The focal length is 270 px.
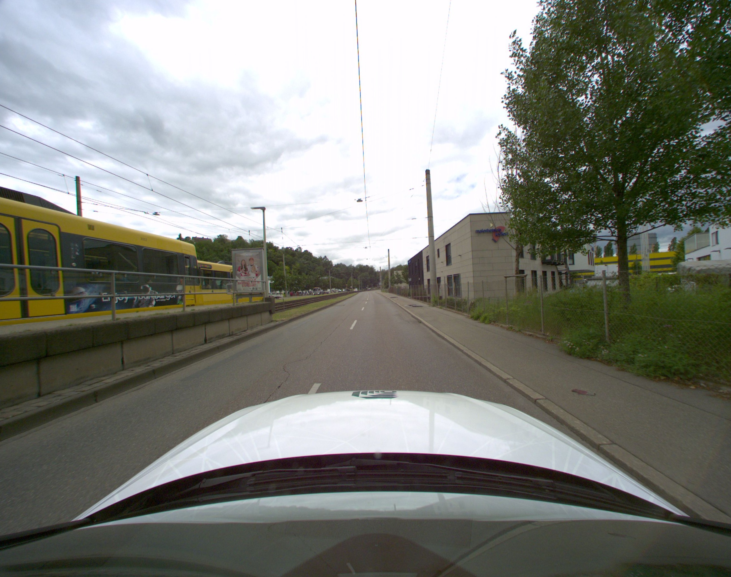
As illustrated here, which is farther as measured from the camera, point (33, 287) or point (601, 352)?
point (33, 287)

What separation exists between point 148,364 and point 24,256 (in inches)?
140

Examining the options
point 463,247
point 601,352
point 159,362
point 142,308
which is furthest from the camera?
point 463,247

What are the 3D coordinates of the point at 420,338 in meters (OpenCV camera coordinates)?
(1.52, 1.57, 8.41)

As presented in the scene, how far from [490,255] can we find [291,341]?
20.0 m

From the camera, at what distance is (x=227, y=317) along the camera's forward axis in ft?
27.2

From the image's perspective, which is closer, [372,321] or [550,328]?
[550,328]

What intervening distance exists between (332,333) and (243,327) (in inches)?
121

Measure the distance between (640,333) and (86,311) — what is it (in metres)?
11.8

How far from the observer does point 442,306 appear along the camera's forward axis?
18.0 m

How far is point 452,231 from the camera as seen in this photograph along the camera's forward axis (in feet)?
93.2

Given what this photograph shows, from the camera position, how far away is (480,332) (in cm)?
858

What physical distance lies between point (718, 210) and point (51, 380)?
12.6 m

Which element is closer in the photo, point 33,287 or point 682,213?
point 33,287

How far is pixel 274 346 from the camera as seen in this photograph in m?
7.55

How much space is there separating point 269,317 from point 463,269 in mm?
19330

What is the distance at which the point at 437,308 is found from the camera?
59.5 feet

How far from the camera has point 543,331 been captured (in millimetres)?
7257

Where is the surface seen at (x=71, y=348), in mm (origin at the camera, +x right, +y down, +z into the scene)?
(-4418, 901, 4041)

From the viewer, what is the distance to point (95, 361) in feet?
14.7

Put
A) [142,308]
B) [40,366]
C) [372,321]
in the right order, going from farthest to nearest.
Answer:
[372,321] → [142,308] → [40,366]

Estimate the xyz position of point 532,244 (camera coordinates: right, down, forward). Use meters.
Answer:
(4.48, -1.16, 7.58)

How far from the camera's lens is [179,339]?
640 centimetres
